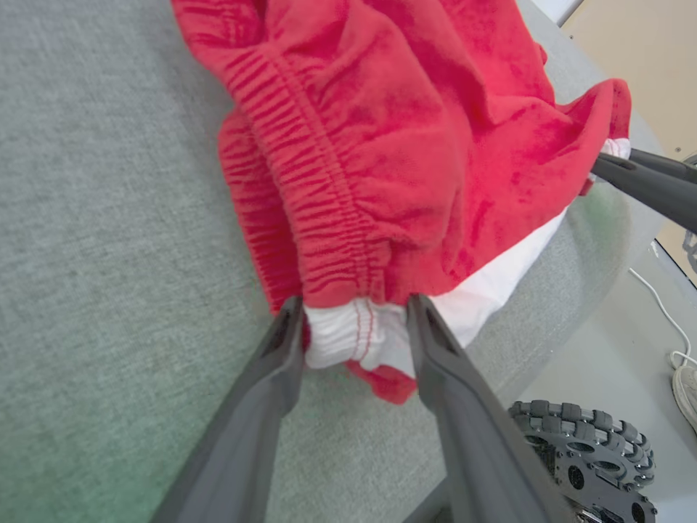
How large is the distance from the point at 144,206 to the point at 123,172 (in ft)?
0.04

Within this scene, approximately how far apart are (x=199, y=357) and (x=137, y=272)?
2.6 cm

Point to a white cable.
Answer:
(668,319)

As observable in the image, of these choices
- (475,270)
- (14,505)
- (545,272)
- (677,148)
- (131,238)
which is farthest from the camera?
(677,148)

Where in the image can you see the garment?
[393,131]

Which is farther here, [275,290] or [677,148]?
[677,148]

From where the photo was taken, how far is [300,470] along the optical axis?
98 millimetres

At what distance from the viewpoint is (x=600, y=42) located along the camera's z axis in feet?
3.80

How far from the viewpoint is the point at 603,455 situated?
298 millimetres

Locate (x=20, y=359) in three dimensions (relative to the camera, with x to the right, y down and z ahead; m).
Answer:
(-0.068, 0.021, 0.072)

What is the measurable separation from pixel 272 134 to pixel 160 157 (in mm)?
35

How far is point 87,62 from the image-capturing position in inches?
4.13

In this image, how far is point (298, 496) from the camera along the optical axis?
95mm

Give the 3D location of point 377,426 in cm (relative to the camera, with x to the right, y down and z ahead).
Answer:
(0.9, 5.2, 11.3)

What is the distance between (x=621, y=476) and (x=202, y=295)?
384 mm

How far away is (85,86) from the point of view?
10.1cm

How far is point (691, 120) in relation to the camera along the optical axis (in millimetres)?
1063

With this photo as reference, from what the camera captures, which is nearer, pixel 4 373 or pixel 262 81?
pixel 4 373

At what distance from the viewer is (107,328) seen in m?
0.08
